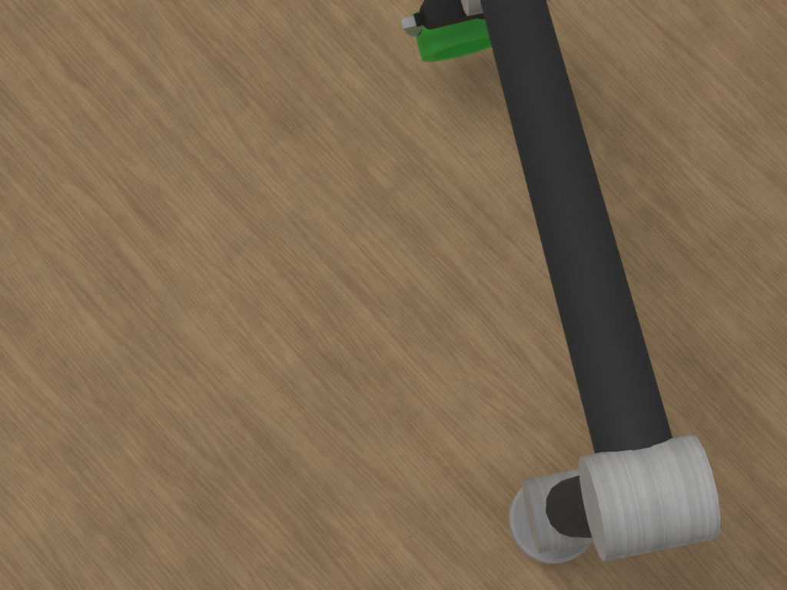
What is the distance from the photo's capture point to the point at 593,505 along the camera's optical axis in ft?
3.34

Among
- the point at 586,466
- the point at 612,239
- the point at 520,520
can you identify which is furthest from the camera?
the point at 520,520

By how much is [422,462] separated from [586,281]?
613 millimetres

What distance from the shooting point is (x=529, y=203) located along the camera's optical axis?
1.74 m

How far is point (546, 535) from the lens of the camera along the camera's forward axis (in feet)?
4.71

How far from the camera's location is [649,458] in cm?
101.0

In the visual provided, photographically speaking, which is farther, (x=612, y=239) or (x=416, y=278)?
(x=416, y=278)

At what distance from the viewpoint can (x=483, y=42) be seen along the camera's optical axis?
63.57 inches

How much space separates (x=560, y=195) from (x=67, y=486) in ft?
2.58

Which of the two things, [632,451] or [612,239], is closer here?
[632,451]

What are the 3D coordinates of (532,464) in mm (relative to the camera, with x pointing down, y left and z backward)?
(197, -162, -1668)

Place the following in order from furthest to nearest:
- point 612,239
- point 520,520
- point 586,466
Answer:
1. point 520,520
2. point 612,239
3. point 586,466

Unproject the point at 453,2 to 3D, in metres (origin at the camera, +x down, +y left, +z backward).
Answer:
(-0.296, -0.060, -1.451)

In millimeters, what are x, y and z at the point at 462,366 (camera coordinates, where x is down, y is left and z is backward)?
(85, -81, -1693)

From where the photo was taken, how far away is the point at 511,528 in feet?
5.32

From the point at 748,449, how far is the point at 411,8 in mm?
676

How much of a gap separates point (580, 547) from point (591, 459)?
2.033 ft

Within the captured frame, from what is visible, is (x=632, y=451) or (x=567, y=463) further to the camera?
(x=567, y=463)

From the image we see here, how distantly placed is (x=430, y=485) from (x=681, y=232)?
0.43m

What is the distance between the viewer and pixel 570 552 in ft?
5.29

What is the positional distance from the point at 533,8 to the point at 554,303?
1.708ft

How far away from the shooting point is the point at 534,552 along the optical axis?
1611 millimetres

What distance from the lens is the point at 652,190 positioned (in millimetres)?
1739
